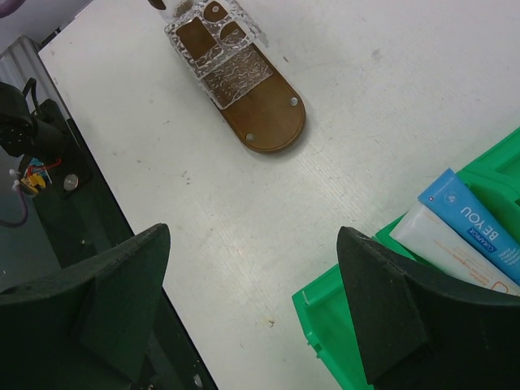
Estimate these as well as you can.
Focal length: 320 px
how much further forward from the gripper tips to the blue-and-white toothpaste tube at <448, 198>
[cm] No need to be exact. 13 centimetres in the pointing direction.
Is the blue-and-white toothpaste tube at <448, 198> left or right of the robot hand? The blue-and-white toothpaste tube at <448, 198>? right.
